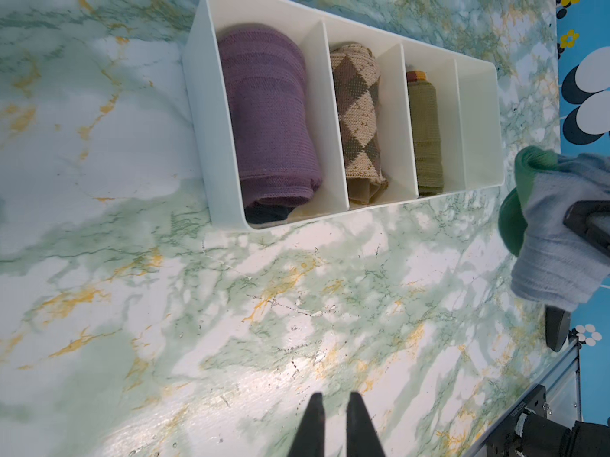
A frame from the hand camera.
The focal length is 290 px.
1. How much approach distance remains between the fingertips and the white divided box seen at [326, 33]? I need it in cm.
15.4 centimeters
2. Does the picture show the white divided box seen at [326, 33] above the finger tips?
yes
